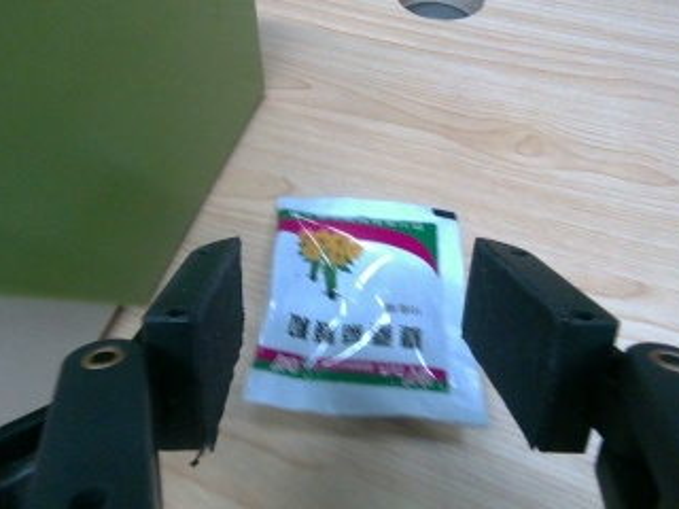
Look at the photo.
In three-dimensional space, how far apart are the sachet seen at column 361, row 308 and point column 658, row 37 (millimeters)? -> My estimate is 235 mm.
Estimate how far point column 472, row 56 lies from point column 419, row 149 in the physical scene. (in millimeters) -> Around 76 mm, point to point.
how far away is point column 7, row 365 from point column 559, row 79
(in millimeters) -> 255 mm
is the sachet seen at column 361, row 308 closer than 70 mm to the camera -> No.
